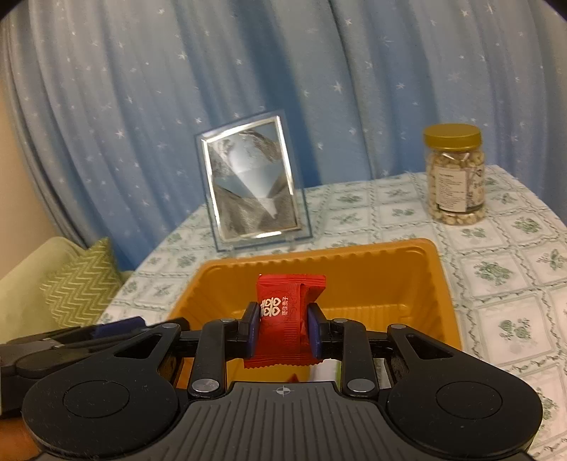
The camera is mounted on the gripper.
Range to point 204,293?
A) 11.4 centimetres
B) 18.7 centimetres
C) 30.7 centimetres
C

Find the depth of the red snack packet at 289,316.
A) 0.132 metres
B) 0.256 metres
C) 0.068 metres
A

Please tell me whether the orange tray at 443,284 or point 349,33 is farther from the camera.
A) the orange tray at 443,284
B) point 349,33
B

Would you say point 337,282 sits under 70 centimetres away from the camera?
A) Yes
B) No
A

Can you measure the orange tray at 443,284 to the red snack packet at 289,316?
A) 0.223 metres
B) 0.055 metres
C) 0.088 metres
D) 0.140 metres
D

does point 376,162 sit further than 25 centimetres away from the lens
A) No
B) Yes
B

